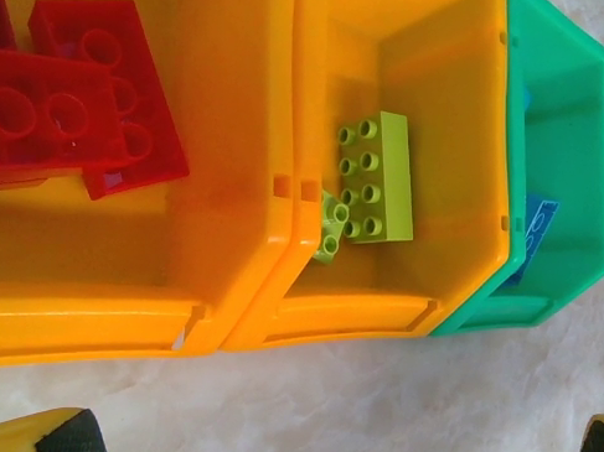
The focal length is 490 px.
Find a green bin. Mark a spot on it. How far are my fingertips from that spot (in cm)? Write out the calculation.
Where the fingertips would meet: pixel (339, 435), depth ≈ 9.4 cm
Green bin: pixel (567, 143), depth ≈ 31.7 cm
Forward = object depth − fingertip depth = 31.7 − 9.4 = 22.3 cm
Right of the fingertips ≈ 15.1 cm
Down from the fingertips ≈ -10.9 cm
Straight-line distance = √(forward² + right² + down²) = √(22.3² + 15.1² + (-10.9)²) = 29.1 cm
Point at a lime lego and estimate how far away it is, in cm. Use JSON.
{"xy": [375, 177], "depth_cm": 24.1}
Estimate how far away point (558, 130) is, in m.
0.321
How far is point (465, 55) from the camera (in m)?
0.236
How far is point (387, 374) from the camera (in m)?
0.284
